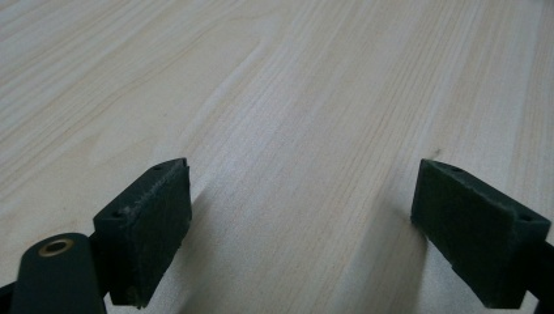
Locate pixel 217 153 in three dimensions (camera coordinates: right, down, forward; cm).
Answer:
(-2.4, -0.1, 11.5)

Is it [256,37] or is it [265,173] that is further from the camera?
[256,37]

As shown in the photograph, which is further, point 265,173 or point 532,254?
point 265,173

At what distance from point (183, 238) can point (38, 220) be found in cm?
5.4

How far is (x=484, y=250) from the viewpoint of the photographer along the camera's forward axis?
0.216ft

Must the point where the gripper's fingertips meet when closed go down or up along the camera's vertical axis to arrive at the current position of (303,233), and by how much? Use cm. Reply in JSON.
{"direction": "down", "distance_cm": 2.0}

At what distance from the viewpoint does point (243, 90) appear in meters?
0.13

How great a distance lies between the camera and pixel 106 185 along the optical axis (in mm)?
108

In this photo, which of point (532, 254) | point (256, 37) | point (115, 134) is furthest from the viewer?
point (256, 37)

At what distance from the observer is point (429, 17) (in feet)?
0.51

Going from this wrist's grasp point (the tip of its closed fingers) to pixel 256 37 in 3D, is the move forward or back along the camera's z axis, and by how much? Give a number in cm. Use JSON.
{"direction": "forward", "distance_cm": 3.4}

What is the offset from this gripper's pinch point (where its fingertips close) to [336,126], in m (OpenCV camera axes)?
(0.016, -0.021, 0.008)

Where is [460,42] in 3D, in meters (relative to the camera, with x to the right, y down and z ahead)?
(0.096, -0.060, 0.147)

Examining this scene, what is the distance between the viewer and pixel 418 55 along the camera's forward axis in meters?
0.14

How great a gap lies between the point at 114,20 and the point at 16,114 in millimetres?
68

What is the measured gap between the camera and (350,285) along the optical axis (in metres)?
0.09

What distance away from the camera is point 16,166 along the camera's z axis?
11.2cm

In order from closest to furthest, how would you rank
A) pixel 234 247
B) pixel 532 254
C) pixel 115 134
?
pixel 532 254
pixel 234 247
pixel 115 134

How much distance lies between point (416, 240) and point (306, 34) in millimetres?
111

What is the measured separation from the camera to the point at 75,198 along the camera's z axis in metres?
0.11

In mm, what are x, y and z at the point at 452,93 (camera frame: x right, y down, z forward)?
(81, -29, 130)

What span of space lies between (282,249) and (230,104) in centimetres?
6.7

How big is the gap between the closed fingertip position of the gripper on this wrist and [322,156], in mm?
12

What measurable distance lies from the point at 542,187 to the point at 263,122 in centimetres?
11.3

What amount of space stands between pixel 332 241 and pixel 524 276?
0.05 metres

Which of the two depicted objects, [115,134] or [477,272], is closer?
[477,272]

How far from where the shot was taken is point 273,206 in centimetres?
10.5
